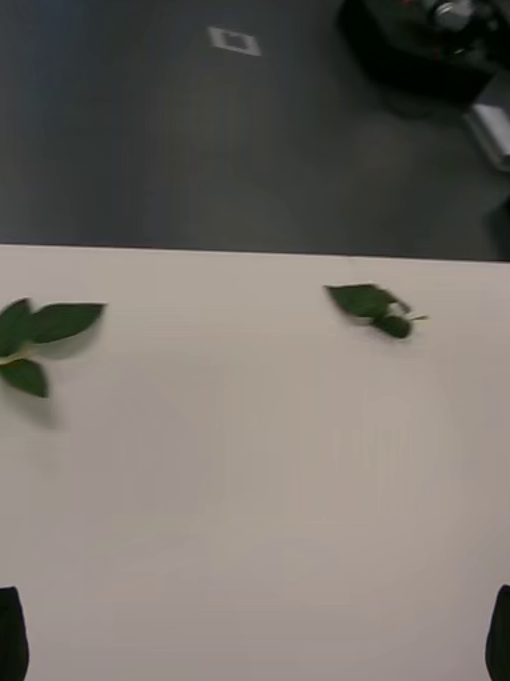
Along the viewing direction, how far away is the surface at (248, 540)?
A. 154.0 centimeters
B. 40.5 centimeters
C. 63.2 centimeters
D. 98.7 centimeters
B
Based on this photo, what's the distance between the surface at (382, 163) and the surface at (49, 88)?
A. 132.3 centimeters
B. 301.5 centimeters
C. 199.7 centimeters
A
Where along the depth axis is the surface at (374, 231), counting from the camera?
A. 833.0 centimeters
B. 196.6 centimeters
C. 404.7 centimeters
B
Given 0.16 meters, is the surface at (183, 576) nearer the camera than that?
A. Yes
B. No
B
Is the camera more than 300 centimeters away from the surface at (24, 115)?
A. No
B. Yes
A
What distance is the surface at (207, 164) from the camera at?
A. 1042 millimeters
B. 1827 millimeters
B
